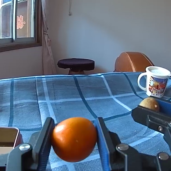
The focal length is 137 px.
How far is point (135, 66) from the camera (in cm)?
129.8
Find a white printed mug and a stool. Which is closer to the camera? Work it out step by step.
White printed mug: at (155, 84), depth ≈ 41.6 cm
Stool: at (76, 65), depth ≈ 208.5 cm
Depths: 41.6 < 208.5
Answer: white printed mug
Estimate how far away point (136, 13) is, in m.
2.071
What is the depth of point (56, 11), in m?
2.372
